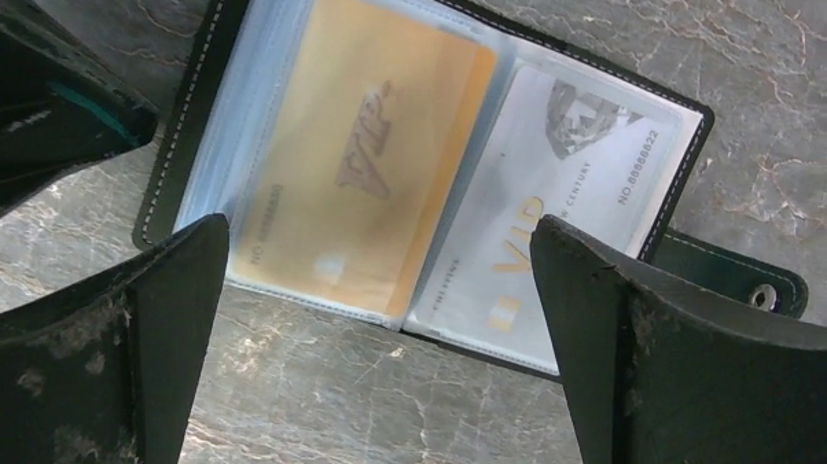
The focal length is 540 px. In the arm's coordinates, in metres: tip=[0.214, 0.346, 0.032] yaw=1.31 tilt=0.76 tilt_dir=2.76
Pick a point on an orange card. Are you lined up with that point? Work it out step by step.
Orange card: pixel (367, 165)
Where the gripper would land, going straight down: (373, 219)
Error right in the image ≈ -0.001 m
Error up in the image ≈ 0.016 m
Image right, in the arm's axes = (cos(yaw), sin(yaw)) = (cos(1.31), sin(1.31)) = (0.258, 0.966)
Image up, in the arm's axes = (-sin(yaw), cos(yaw)) = (-0.966, 0.258)
Move = error right * image right + error up * image up = -0.001 * (0.258, 0.966) + 0.016 * (-0.966, 0.258) = (-0.016, 0.003) m
Target = tip + move = (0.214, 0.346) + (-0.016, 0.003) = (0.198, 0.349) m
Distance to move = sqrt((-0.016)^2 + 0.003^2) = 0.016 m
Lined up (within 0.02 m)? 0.016 < 0.02, so yes
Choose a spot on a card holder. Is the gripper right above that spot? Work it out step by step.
Card holder: pixel (193, 128)
Where the gripper would land, going straight down: (373, 219)
Error right in the image ≈ -0.051 m
Error up in the image ≈ 0.028 m
Image right, in the arm's axes = (cos(yaw), sin(yaw)) = (cos(1.31), sin(1.31)) = (0.258, 0.966)
Image up, in the arm's axes = (-sin(yaw), cos(yaw)) = (-0.966, 0.258)
Move = error right * image right + error up * image up = -0.051 * (0.258, 0.966) + 0.028 * (-0.966, 0.258) = (-0.040, -0.042) m
Target = tip + move = (0.214, 0.346) + (-0.040, -0.042) = (0.174, 0.304) m
Distance to move = sqrt((-0.040)^2 + (-0.042)^2) = 0.058 m
Lined up (within 0.02 m)? 0.058 >= 0.02, so no
